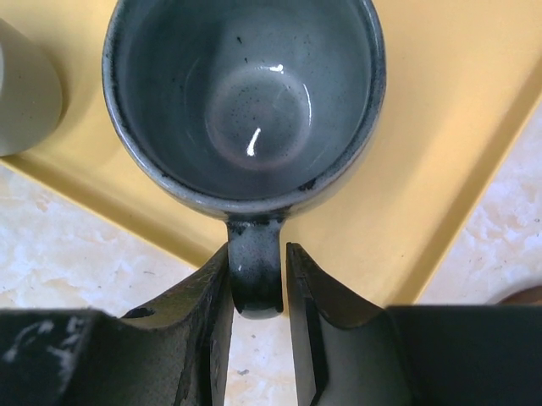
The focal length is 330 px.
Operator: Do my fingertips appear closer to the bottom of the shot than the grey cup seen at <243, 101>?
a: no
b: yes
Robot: b: yes
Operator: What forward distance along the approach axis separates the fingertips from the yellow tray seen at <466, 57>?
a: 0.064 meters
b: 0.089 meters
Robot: b: 0.089 meters
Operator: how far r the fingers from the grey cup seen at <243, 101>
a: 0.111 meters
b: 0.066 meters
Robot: b: 0.066 meters
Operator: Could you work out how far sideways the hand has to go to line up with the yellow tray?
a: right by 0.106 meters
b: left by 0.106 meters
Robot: a: right by 0.106 meters
